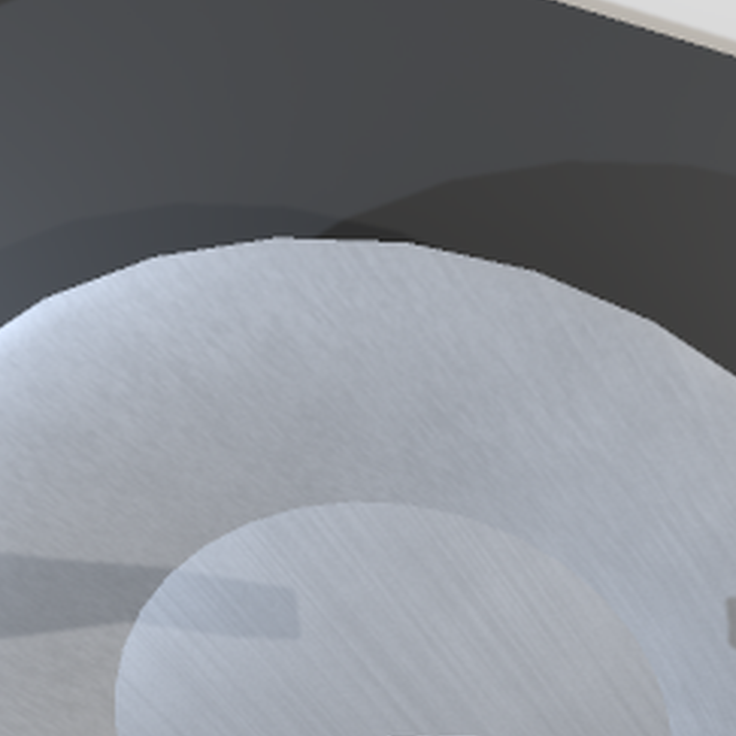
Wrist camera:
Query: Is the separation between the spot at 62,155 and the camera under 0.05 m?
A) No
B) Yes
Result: A) No
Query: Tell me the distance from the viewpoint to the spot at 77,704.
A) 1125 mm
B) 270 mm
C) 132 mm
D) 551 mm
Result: C) 132 mm
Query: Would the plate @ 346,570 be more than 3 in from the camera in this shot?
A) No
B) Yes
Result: B) Yes
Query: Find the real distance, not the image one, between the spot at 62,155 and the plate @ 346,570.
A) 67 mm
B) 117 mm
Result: A) 67 mm
